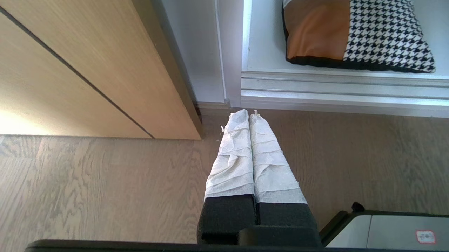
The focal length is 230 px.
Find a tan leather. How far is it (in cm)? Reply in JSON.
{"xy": [315, 18], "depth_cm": 65.3}
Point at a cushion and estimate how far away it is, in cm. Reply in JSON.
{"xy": [353, 34], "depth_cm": 65.0}
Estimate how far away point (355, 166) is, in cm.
72.4
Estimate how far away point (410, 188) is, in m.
0.70
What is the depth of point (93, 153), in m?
0.74
